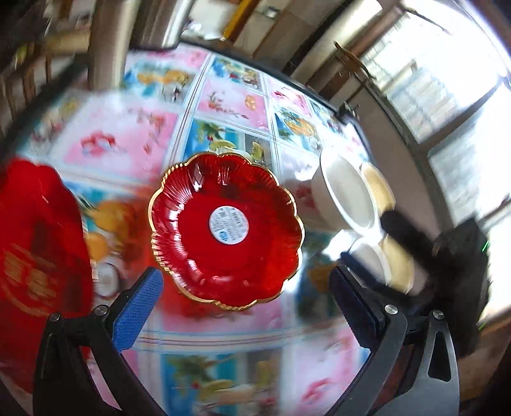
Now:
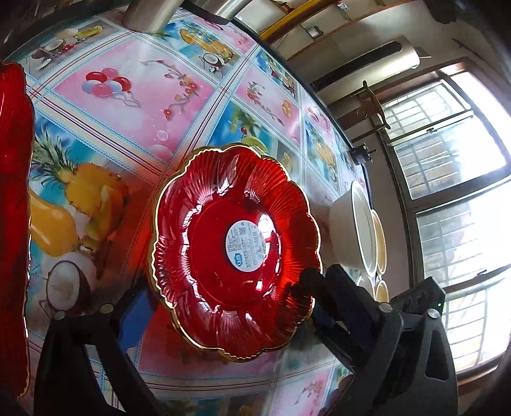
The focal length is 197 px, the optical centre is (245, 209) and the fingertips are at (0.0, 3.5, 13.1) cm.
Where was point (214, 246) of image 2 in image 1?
[201, 230]
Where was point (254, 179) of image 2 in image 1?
[222, 174]
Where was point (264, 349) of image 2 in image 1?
[259, 299]
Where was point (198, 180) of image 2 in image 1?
[174, 189]
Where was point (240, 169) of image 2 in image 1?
[205, 171]
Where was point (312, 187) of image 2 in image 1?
[289, 161]
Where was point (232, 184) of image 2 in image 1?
[201, 184]
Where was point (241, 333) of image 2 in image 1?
[237, 290]
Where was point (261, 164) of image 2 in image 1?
[221, 161]
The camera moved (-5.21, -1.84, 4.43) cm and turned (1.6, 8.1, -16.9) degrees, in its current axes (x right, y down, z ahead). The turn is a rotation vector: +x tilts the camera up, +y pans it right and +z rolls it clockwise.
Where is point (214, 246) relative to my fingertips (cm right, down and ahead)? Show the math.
In image 1: (201, 230)
Lens distortion: small
Corrected for the turn = (201, 230) rotated by (-1.6, -8.1, 16.9) degrees = (166, 218)
Shift in x = 166 - 214 = -48 px
Pixels from centre = 166 - 245 = -79 px
Depth = (focal length × move right - pixels from centre × move ahead) / shift = (197 × (-5.21) - (-79) × 4.43) / (-48) = (-1026.37 - (-349.97)) / (-48) = -676.4 / (-48) = 14.1 cm
Right of the camera = (x - centre x) × depth / focal length = (214 - 245) × 14.1 / 197 = -2.2 cm
Down from the camera = (y - centre y) × depth / focal length = (246 - 209) × 14.1 / 197 = 2.6 cm
From the fingertips = (right, down, depth) - fingertips = (-2.2, 2.6, 14.1) - (0.0, 3.5, 13.1) = (-2.2, -0.9, 1.0) cm
Between the fingers? maybe
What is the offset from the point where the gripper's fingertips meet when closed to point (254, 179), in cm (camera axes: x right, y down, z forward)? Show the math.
In image 1: (222, 174)
Lens distortion: small
Corrected for the turn = (222, 174) rotated by (-1.6, -8.1, 16.9) degrees = (204, 169)
Shift in x = 204 - 254 = -50 px
Pixels from centre = 204 - 245 = -41 px
Depth = (focal length × move right - pixels from centre × move ahead) / shift = (197 × (-5.21) - (-41) × 4.43) / (-50) = (-1026.37 - (-181.63)) / (-50) = -844.74 / (-50) = 16.9 cm
Right of the camera = (x - centre x) × depth / focal length = (254 - 245) × 16.9 / 197 = 0.8 cm
Down from the camera = (y - centre y) × depth / focal length = (179 - 209) × 16.9 / 197 = -2.6 cm
From the fingertips = (right, down, depth) - fingertips = (0.8, -2.6, 16.9) - (0.0, 3.5, 13.1) = (0.8, -6.1, 3.8) cm
Between the fingers? no
